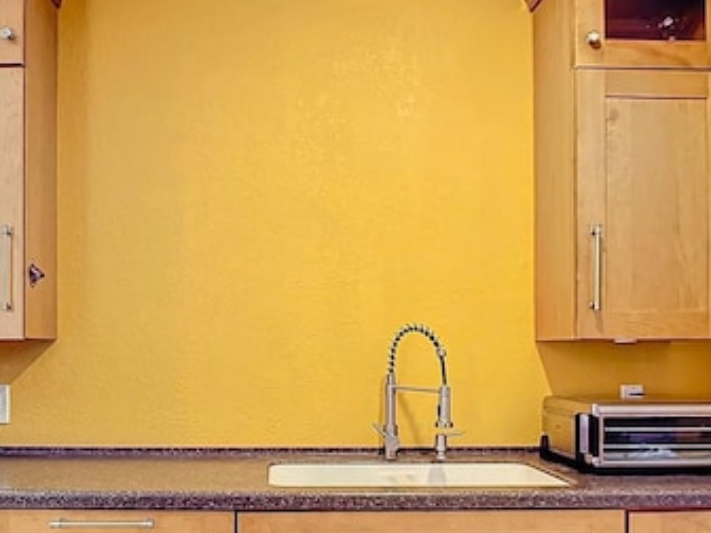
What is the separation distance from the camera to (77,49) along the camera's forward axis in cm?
261

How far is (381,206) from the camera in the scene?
8.74ft

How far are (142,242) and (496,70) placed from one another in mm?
1189

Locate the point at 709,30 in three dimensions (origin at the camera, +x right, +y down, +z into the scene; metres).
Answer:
(0.94, -0.62, 2.46)

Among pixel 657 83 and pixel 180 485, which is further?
pixel 657 83

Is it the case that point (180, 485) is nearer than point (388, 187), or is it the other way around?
point (180, 485)

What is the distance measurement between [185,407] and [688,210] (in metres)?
1.51

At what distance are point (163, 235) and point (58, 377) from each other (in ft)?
1.75

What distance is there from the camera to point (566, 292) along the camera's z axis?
2425mm

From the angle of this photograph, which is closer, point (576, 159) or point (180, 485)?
point (180, 485)

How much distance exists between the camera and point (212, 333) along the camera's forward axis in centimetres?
258

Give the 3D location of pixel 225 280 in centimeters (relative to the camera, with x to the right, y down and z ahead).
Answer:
(-40, 4, 260)

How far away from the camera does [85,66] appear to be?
2610 mm

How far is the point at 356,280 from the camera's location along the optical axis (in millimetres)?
2636

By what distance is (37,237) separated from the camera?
2349mm

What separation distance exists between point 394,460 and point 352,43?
1255 millimetres

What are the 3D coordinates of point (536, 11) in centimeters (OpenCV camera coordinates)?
(53, -75, 271)

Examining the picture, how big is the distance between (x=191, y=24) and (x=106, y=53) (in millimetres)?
271

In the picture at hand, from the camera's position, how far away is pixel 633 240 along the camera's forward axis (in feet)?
7.82

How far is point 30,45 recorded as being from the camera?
233 centimetres

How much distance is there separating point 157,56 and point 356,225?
31.1 inches
